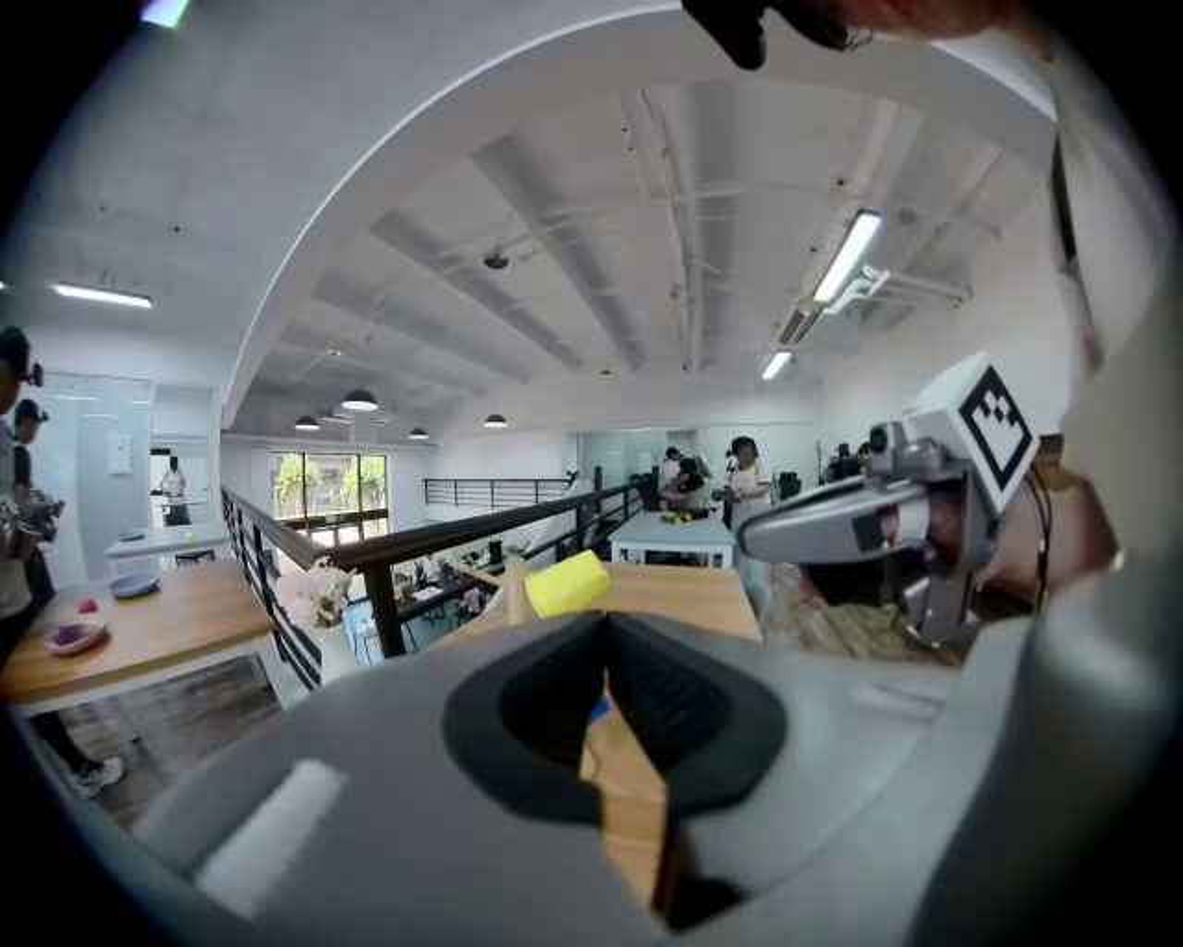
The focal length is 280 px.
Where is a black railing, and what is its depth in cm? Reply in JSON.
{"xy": [500, 494], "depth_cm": 701.5}
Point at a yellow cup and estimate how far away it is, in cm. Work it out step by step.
Pixel: (568, 587)
Endpoints: (530, 602), (604, 573)
Size in pixels = sqrt((604 - 530)**2 + (602 - 573)**2) = 79 px
Actual size ~ 8.5 cm
Distance = focal length * actual size / size in pixels = 280 * 8.5 / 79 = 30.1 cm
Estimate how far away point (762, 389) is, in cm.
543.1
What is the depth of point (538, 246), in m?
2.527
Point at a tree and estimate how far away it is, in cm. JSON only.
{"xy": [372, 465], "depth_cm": 639.6}
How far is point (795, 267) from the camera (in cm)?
238.1
